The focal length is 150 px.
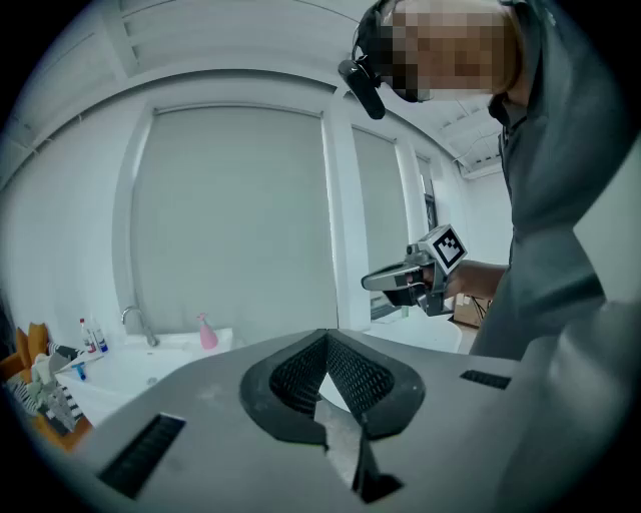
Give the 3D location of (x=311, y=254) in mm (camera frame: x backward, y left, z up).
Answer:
(-1137, 79, 10)

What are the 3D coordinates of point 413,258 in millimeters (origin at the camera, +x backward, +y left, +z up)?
(-261, -171, -3)

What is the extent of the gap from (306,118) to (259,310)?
166.7 centimetres

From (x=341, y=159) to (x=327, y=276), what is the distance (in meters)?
0.916

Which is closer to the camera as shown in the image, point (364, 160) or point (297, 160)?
point (297, 160)

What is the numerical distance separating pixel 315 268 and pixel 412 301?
0.916 meters

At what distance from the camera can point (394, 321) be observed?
1.332 m

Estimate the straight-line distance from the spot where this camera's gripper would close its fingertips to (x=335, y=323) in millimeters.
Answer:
1232

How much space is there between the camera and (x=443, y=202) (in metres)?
1.754

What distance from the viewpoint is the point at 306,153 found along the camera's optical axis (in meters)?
1.104

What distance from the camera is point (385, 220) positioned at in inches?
55.73

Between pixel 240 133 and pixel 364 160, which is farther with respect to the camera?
pixel 364 160

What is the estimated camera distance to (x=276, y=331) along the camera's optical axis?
40.71 inches

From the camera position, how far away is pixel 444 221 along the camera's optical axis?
1.778m

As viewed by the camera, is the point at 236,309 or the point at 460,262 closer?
the point at 460,262

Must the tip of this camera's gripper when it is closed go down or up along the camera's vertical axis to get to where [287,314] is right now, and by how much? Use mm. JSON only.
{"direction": "down", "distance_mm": 377}

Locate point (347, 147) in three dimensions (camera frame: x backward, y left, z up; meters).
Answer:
(-1.059, -0.198, 0.878)

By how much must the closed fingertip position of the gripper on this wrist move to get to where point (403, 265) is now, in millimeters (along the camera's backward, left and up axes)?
(-152, -142, 37)

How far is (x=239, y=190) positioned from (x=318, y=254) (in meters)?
0.741

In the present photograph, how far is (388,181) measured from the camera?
4.739 feet

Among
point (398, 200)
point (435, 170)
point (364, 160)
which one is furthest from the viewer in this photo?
point (435, 170)

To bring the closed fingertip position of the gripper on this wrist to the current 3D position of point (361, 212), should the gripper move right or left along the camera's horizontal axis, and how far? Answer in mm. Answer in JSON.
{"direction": "right", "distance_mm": 283}

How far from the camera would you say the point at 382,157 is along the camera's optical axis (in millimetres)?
1421

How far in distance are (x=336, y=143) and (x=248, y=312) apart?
1.421 m

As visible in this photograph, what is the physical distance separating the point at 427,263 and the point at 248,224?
3.363 feet

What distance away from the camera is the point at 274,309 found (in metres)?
1.031

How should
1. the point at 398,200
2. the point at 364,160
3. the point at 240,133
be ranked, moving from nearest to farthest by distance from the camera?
the point at 240,133 → the point at 364,160 → the point at 398,200
